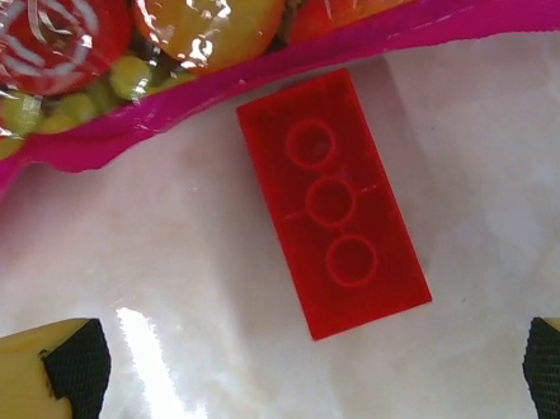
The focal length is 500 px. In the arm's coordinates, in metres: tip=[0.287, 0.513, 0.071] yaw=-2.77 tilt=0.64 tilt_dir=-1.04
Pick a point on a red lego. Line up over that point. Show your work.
Red lego: pixel (353, 263)
Going straight down, the gripper lands at: (332, 320)
Error right in the image ≈ 0.005 m
Error up in the image ≈ 0.014 m
Image right, in the arm's axes = (cos(yaw), sin(yaw)) = (cos(-2.77), sin(-2.77)) = (-0.932, -0.363)
Image up, in the arm's axes = (-sin(yaw), cos(yaw)) = (0.363, -0.932)
Move = error right × image right + error up × image up = 0.005 × (-0.932, -0.363) + 0.014 × (0.363, -0.932) = (0.000, -0.015) m
Target = tip + move = (0.287, 0.513) + (0.000, -0.015) = (0.287, 0.498) m
Length of the move = √(0.000² + (-0.015)²) = 0.015 m
Lined up to begin with (within 0.02 m)? 0.015 < 0.02, so yes
